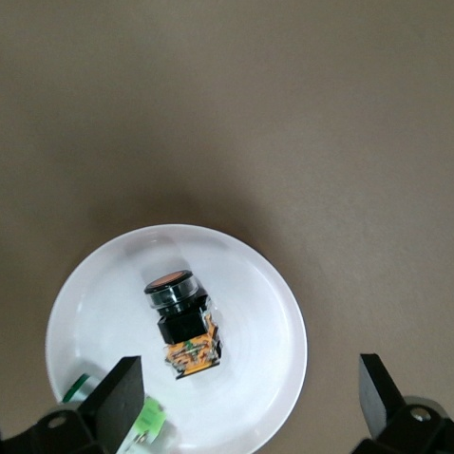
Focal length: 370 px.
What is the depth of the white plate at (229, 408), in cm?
26.2
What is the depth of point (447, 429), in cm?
10.0
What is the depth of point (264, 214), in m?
0.271
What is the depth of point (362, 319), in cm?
28.0
